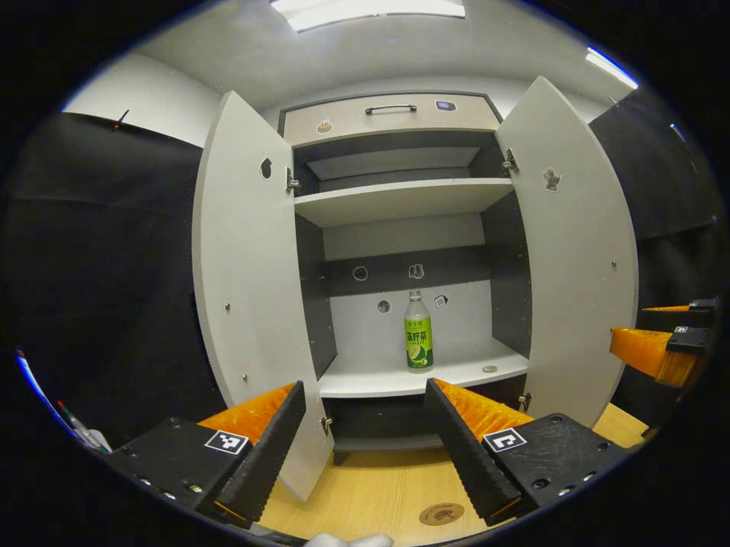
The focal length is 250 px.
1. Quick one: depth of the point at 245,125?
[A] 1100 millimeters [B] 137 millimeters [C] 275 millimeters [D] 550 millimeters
[C] 275 millimeters
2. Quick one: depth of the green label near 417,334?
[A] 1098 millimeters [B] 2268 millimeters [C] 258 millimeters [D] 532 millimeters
[D] 532 millimeters
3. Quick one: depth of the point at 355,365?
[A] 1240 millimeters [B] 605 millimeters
[B] 605 millimeters
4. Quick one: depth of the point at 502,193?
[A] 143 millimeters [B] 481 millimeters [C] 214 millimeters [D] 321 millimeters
[B] 481 millimeters
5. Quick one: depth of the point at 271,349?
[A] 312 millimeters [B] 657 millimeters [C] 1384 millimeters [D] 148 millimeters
[A] 312 millimeters
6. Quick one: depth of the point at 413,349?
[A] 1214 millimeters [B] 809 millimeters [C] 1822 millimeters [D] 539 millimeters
[D] 539 millimeters
